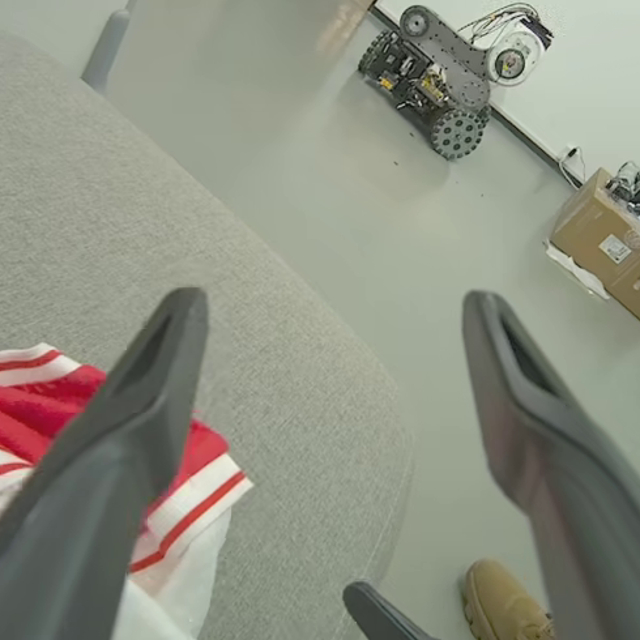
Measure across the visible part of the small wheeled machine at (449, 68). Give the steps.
Physical size ≈ 58.4 cm
Edge pixels: (404, 114), (514, 4)
Apparent size = sqrt((514 - 404)^2 + (114 - 4)^2) = 156 px
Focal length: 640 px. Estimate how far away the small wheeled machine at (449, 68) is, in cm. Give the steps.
Distance = focal length * physical size / apparent size = 640 * 58.4 / 156 = 239.6 cm
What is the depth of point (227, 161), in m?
1.561
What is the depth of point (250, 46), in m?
2.204
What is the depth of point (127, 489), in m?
0.076
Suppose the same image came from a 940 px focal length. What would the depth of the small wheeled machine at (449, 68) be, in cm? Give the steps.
Distance = focal length * physical size / apparent size = 940 * 58.4 / 156 = 351.9 cm
